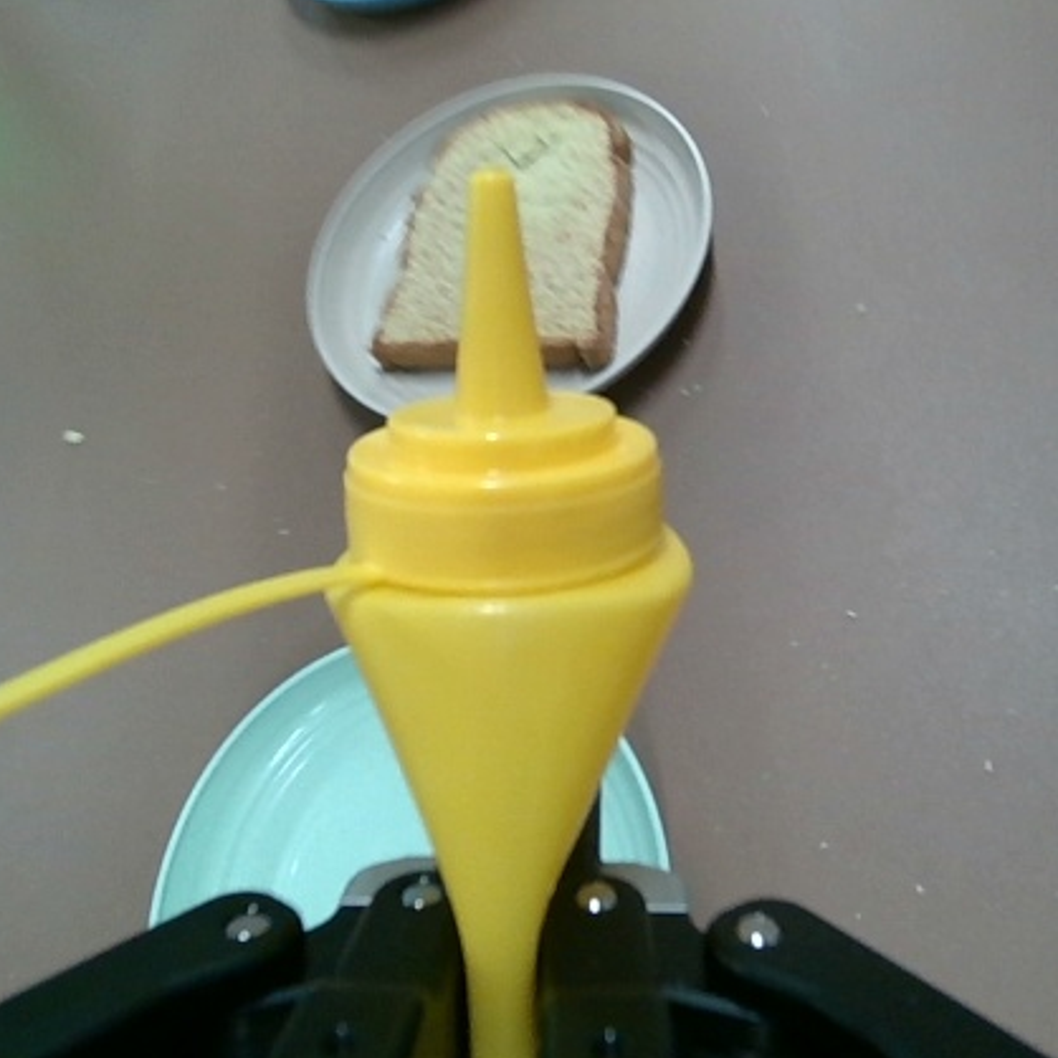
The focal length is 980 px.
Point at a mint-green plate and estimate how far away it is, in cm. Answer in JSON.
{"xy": [302, 806], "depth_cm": 38.2}
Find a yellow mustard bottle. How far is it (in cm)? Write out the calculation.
Position in the image: (504, 504)
Endpoints: (363, 666), (690, 565)
Size in pixels = √((690 − 363)² + (666 − 565)²) = 342 px
Actual size ≈ 4.0 cm
Depth = focal length × actual size ÷ size in pixels = 980 × 4.0 ÷ 342 = 11.5 cm
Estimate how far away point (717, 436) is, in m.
0.410
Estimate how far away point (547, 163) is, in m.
0.473
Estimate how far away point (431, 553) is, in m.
0.107
